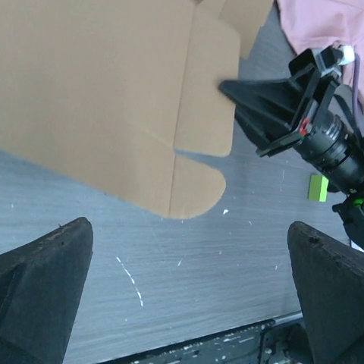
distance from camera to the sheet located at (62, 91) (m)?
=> ~0.231 metres
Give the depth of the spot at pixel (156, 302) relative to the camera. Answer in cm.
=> ~43.0 centimetres
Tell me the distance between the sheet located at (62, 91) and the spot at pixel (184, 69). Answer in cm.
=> ~11.7 centimetres
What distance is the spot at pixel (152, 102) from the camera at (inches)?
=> ~10.7 inches
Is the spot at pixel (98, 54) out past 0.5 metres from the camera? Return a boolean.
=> False
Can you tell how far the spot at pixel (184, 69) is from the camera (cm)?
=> ~30.0 centimetres
